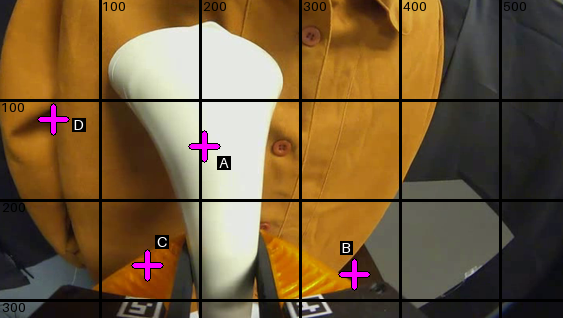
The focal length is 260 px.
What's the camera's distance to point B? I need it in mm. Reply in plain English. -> That's 326 mm.
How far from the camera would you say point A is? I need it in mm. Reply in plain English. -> About 106 mm from the camera.
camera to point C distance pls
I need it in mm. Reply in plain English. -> I'd estimate 99 mm.
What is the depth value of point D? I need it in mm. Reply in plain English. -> 135 mm, roughly.
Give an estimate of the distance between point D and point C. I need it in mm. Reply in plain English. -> Roughly 144 mm in a straight line.
